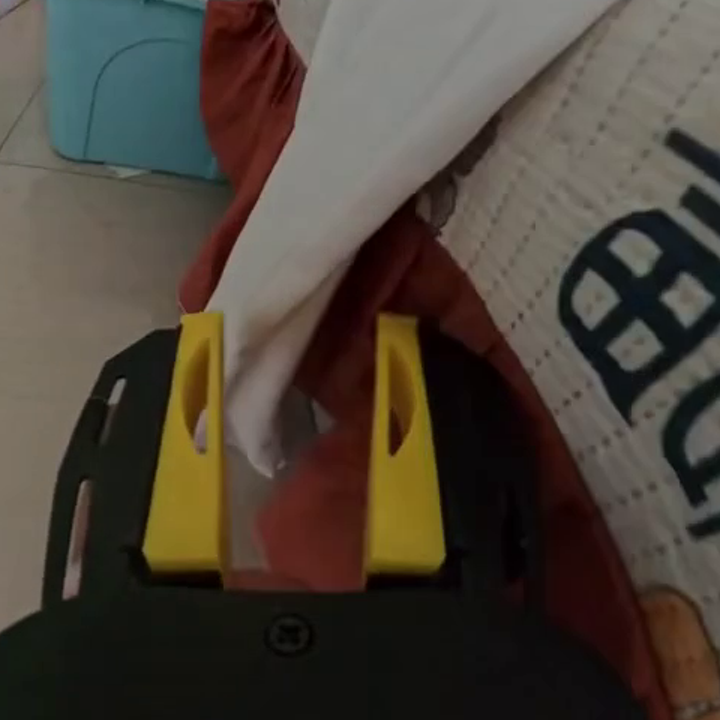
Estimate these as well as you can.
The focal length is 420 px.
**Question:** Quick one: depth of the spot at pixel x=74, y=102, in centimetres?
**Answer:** 36.9

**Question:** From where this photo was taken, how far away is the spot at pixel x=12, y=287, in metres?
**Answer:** 0.325

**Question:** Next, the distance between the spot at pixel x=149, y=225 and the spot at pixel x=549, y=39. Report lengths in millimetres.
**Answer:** 502

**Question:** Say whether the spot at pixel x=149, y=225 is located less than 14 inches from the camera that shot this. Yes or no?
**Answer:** No.

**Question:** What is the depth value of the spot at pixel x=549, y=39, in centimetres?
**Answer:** 7.1

